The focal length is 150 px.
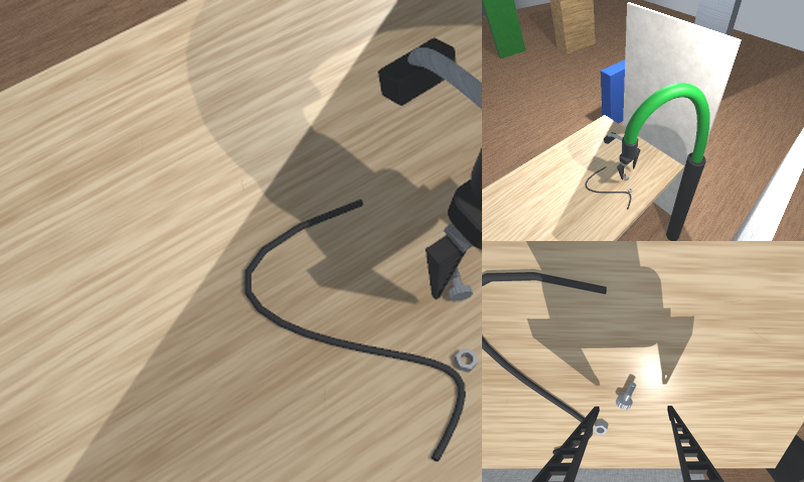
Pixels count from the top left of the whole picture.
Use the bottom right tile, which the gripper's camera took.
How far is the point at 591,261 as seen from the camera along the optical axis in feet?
0.42

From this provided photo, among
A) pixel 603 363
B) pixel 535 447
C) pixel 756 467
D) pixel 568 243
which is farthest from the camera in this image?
pixel 756 467

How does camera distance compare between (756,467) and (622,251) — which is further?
(756,467)

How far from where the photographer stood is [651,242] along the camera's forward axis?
0.12 metres

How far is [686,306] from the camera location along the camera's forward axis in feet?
0.47

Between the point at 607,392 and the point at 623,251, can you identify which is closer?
the point at 623,251

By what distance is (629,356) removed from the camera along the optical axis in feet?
0.54

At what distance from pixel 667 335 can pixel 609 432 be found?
0.512ft

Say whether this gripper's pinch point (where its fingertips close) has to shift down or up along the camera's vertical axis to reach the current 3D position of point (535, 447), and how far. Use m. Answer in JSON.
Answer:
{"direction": "down", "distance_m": 0.077}

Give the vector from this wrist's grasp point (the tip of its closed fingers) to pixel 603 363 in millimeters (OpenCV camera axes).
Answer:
(-33, -47, 8)

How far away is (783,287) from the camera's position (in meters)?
0.14

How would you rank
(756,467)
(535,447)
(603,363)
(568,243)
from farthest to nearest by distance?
(756,467)
(535,447)
(603,363)
(568,243)

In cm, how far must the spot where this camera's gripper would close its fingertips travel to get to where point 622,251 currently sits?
14.5

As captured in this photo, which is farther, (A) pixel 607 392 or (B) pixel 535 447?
(B) pixel 535 447

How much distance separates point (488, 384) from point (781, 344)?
33.2 cm

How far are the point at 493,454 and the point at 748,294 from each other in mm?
391

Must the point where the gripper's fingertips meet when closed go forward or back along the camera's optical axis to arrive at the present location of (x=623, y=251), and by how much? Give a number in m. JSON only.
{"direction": "back", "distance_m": 0.034}

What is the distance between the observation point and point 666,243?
0.404ft

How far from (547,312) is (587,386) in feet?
0.29

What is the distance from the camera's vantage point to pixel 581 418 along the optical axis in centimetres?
19.2

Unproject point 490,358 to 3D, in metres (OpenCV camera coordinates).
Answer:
(-0.164, -0.004, 0.162)

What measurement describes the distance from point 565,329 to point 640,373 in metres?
0.09

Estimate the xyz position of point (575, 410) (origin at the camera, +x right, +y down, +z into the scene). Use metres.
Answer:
(-0.086, 0.064, 0.193)

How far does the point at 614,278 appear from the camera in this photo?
133 mm

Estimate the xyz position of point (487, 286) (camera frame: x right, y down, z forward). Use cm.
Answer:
(-13.8, -6.7, 13.4)

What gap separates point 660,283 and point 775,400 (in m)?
0.20

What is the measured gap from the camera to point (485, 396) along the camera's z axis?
0.596ft
